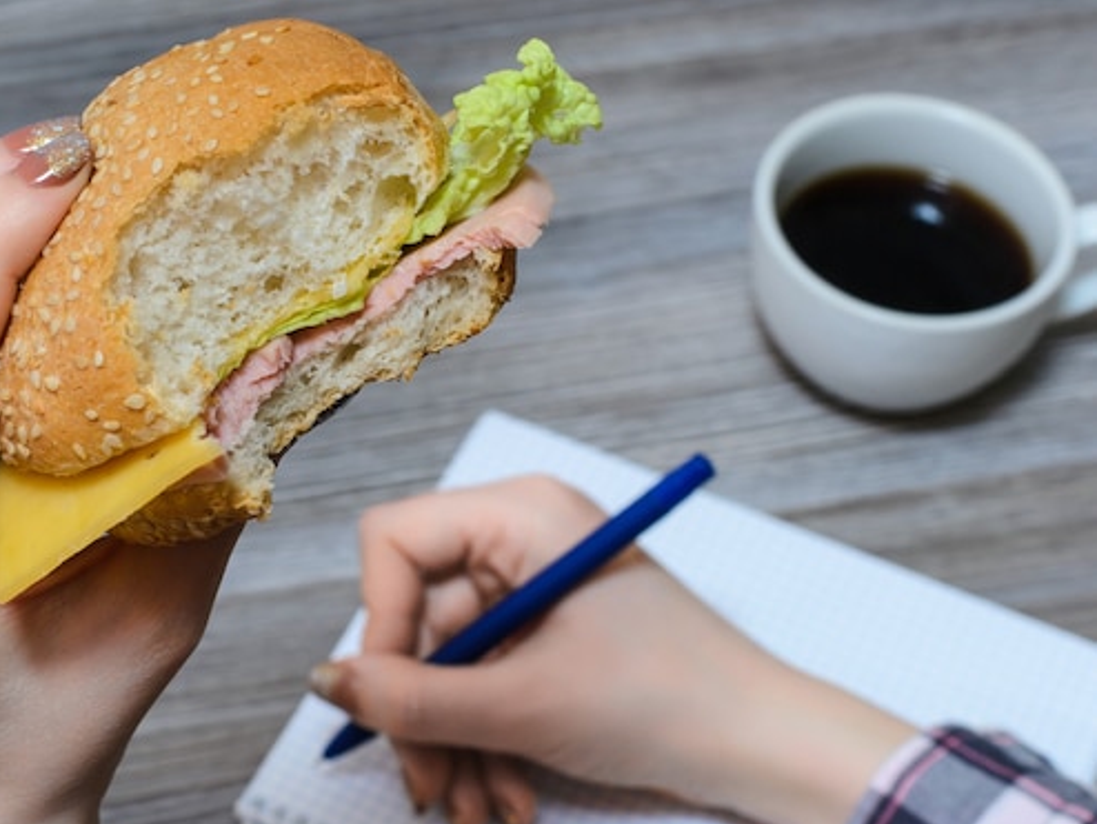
- true width of the blue pen at [551, 580]: 0.7 cm
- Distance (the sandwich at [240, 280], the blue pen at [551, 580]): 14.3 cm
- length estimate for the blue pen at [551, 580]: 11.4 cm
- the yellow cheese slice at [78, 507] depth estimate: 42.8 cm
- deeper of the blue pen at [551, 580] and the sandwich at [240, 280]: The blue pen
